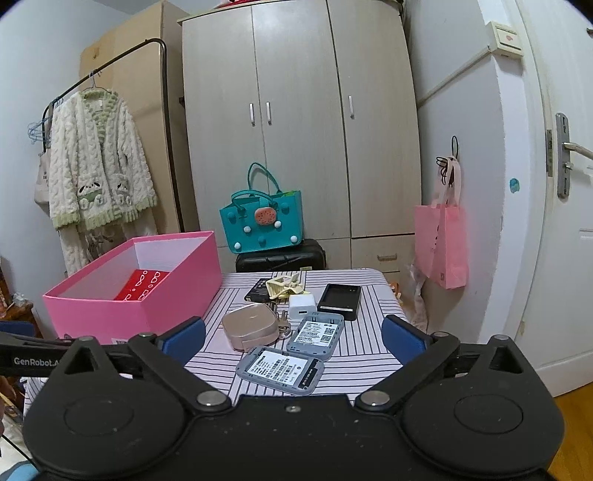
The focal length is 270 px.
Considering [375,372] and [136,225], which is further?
[136,225]

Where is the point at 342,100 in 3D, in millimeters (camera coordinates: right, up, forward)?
(221, 689, 1065)

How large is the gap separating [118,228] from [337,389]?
1.53 m

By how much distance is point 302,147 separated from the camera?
3.765ft

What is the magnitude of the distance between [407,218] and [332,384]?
44.14 inches

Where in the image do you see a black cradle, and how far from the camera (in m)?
(341,300), 0.438 m

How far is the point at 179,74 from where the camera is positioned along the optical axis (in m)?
1.26

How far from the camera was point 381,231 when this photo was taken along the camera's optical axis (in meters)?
1.26

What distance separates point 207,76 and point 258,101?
290mm

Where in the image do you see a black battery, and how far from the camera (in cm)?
(258, 291), 49.6 cm

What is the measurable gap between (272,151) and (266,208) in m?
0.30

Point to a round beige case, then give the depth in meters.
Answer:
(250, 328), 0.356 meters

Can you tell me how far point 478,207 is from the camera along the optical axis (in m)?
0.69

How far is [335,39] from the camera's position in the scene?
0.96 metres

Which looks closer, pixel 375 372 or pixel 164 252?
pixel 375 372

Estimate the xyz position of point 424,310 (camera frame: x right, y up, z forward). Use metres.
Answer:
(0.626, -0.260, 1.187)

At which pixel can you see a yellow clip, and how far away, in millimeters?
[284, 285], 459 millimeters

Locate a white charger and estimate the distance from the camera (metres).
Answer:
[300, 305], 0.420 metres

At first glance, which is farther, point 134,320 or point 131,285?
point 131,285

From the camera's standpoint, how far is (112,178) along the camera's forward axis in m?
1.05

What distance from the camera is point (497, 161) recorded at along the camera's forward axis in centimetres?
54.3

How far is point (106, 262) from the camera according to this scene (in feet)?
1.45
